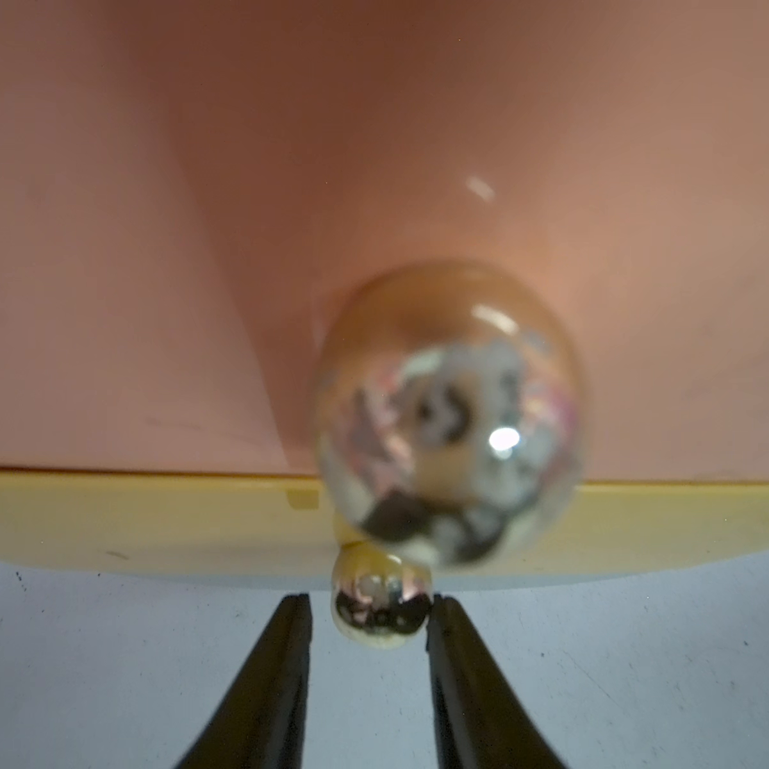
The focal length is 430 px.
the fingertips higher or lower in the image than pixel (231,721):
Higher
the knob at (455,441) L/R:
Right
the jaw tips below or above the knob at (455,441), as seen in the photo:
Below
